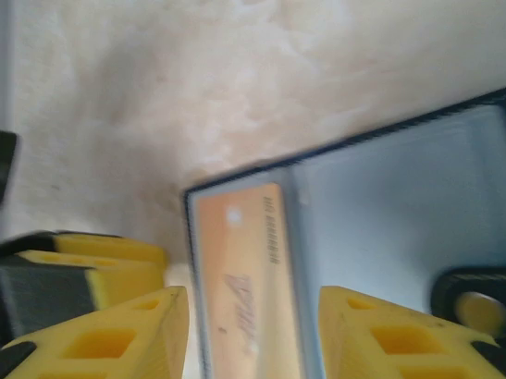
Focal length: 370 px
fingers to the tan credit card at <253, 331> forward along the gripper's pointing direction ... 4 cm.
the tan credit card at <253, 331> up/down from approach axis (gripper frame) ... 5 cm down.
